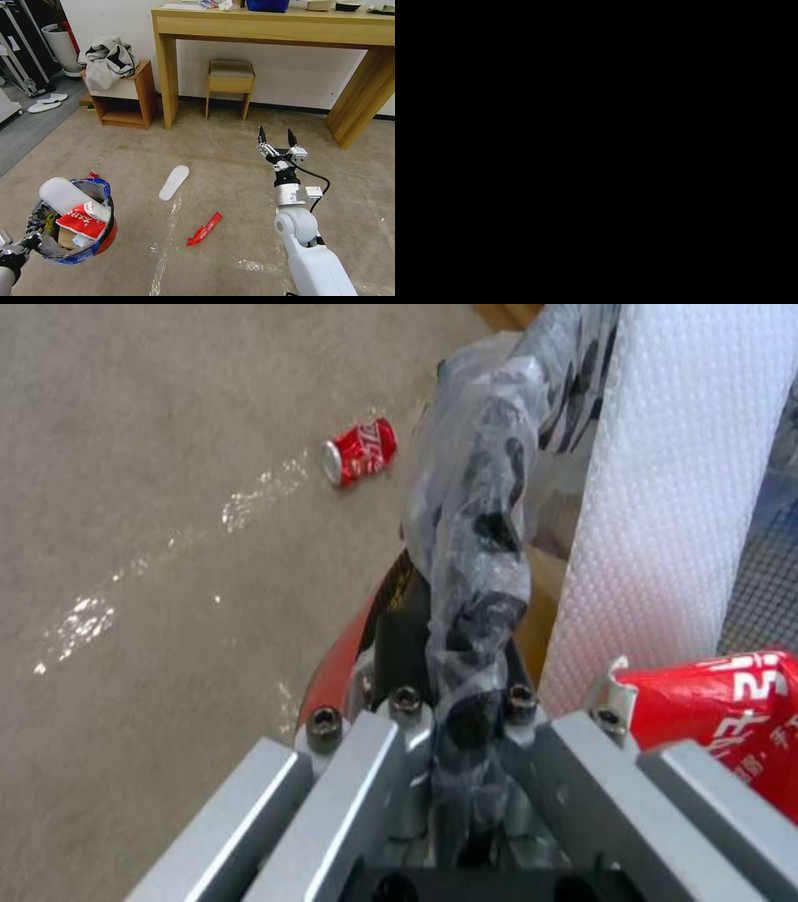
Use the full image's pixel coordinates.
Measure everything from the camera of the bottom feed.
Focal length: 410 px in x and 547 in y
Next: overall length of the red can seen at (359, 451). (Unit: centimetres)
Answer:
12.6 cm
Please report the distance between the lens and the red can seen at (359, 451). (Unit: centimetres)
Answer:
65.3 cm
